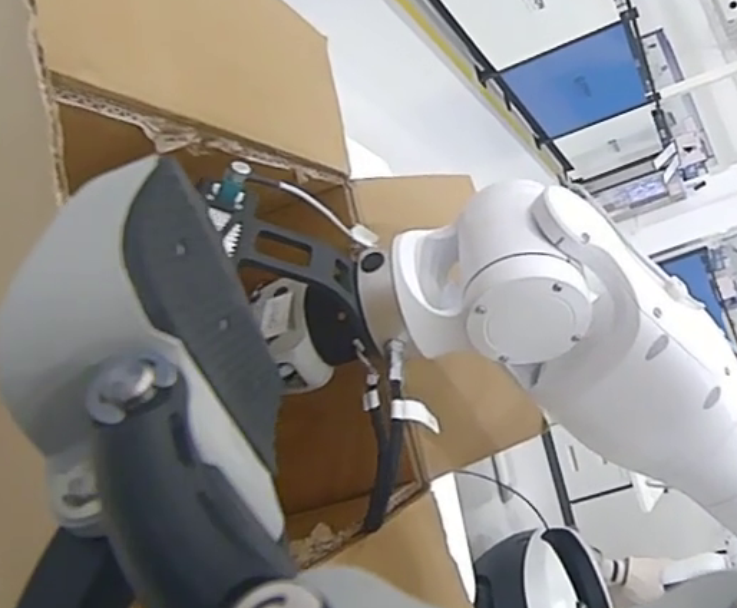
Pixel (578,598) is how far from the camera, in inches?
Roughly 80.3 in

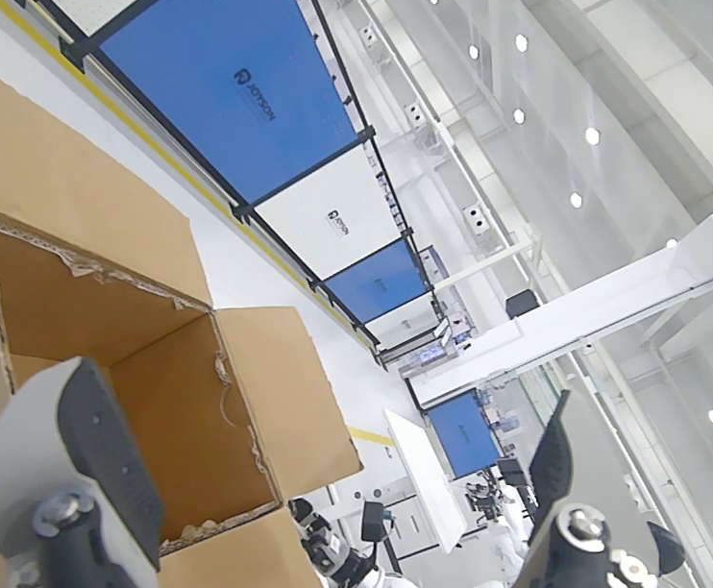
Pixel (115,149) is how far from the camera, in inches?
Roughly 88.4 in

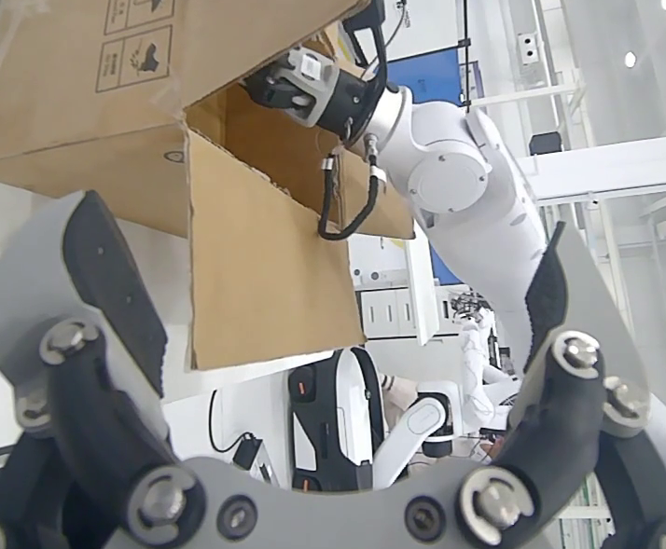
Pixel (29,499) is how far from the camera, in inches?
Roughly 3.0 in

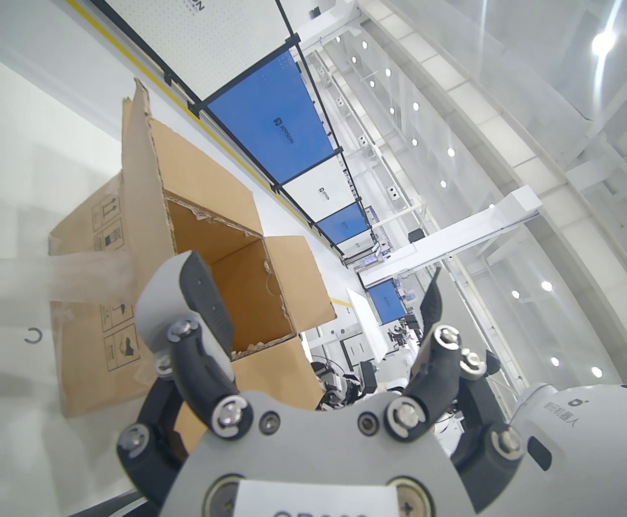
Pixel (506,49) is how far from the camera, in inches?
Roughly 137.1 in

